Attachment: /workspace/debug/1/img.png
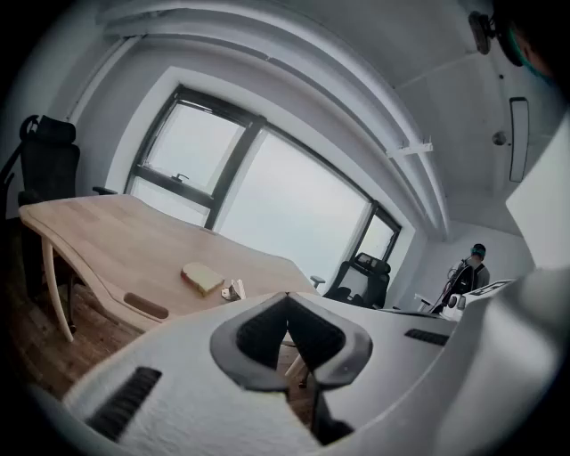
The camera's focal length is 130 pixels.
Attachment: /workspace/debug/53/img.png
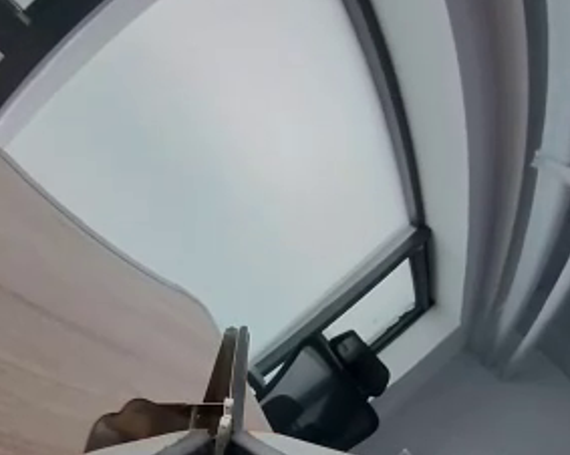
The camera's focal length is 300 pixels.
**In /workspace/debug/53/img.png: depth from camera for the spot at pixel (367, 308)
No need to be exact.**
About 2.0 m

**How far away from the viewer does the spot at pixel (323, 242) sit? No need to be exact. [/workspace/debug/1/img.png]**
About 1.6 m

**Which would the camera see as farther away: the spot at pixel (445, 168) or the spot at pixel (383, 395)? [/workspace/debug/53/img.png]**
The spot at pixel (383, 395)

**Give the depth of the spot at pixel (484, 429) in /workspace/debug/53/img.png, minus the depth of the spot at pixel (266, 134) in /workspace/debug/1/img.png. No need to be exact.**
1.2 m

